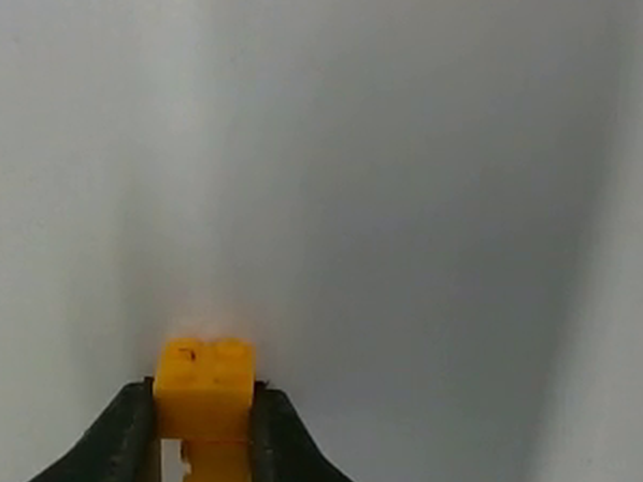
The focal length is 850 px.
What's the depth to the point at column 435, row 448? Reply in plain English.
The point at column 435, row 448 lies at roughly 15.4 cm from the camera.

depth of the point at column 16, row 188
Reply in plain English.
The image puts the point at column 16, row 188 at a depth of 13.4 cm.

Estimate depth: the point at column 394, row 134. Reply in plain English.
Along the camera's viewing axis, the point at column 394, row 134 is 13.3 cm out.

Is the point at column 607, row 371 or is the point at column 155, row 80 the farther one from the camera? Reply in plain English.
Between the point at column 607, row 371 and the point at column 155, row 80, the greater distance from the camera belongs to the point at column 607, row 371.

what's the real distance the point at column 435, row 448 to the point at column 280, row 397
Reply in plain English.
The distance of the point at column 435, row 448 from the point at column 280, row 397 is about 3.5 cm.

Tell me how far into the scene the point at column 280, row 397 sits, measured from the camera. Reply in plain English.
The distance from the camera to the point at column 280, row 397 comes out to 13.7 cm.

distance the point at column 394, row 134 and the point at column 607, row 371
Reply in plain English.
Straight-line distance, the point at column 394, row 134 to the point at column 607, row 371: 5.7 cm.

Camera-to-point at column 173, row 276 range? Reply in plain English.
The camera sees the point at column 173, row 276 at a depth of 14.0 cm.

